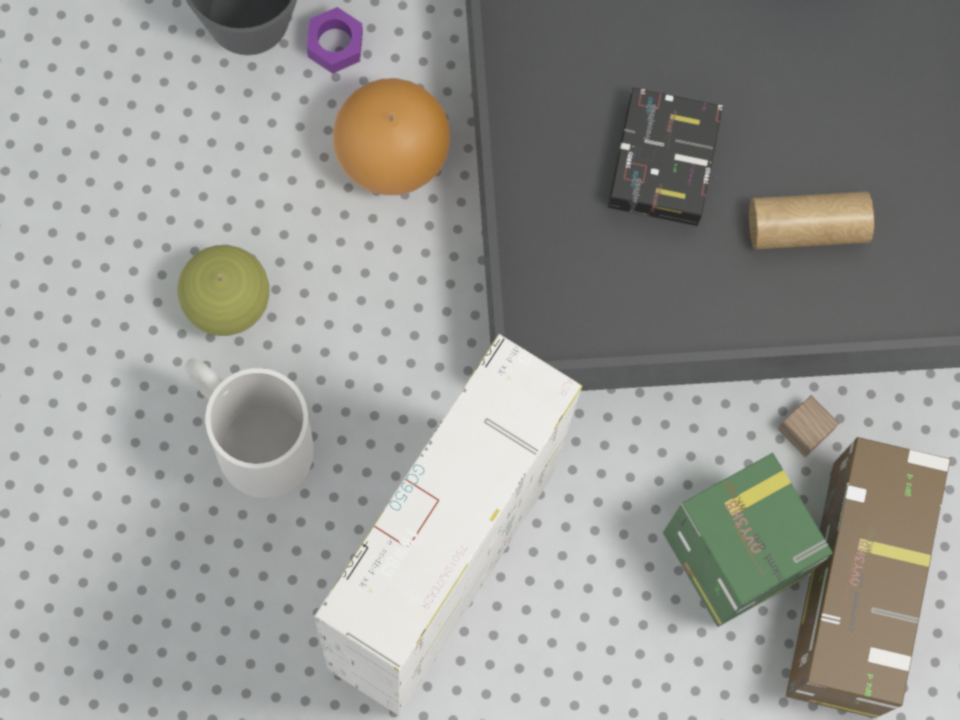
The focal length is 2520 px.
Range to the box located at (447,525)? A rough figure will do. Say it as you would aloud. -> Five feet.
If I'm looking through this camera, how far away is the nut located at (330,23)? A rough figure will do. Say it as you would aloud. -> Six feet.
Which one is closer to the lens, the surface at (377,172) or the surface at (499,454), in this image? -> The surface at (499,454).
distance from camera to the surface at (879,602)? A rough figure will do. Say it as you would aloud. -> Five feet.
what depth is the surface at (878,479) at
A rough figure will do. Say it as you would aloud. -> Five feet.
Based on this photo, what's the distance between the surface at (878,479) and the box located at (447,525)? A rough figure will do. Say it as you would aloud. -> One foot.
